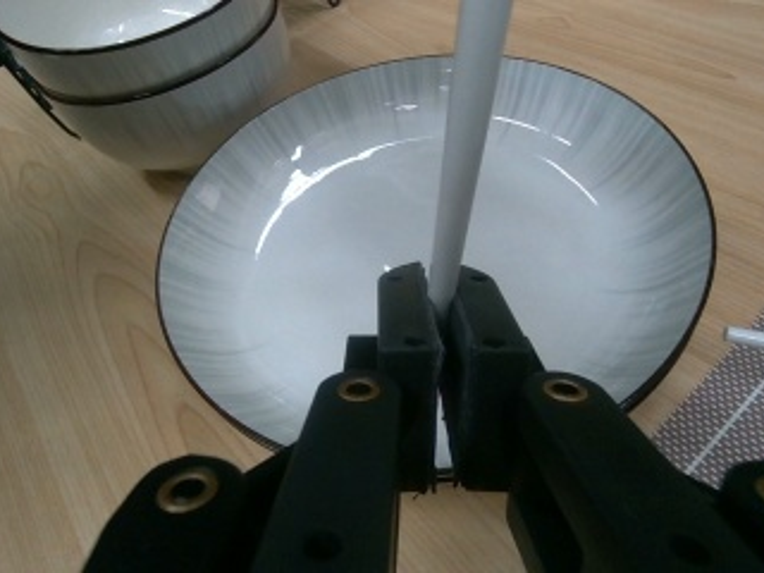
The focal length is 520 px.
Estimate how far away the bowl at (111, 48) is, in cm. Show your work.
Physical span ≈ 8.4 cm
Opposite edges: (10, 48), (239, 48)
Span in the image = 239 - 10 = 229 px
Distance = focal length × physical span / span in the image = 520 × 8.4 / 229 = 19.1 cm
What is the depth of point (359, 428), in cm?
6.5
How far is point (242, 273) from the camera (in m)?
0.199
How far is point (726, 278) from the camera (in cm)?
18.1
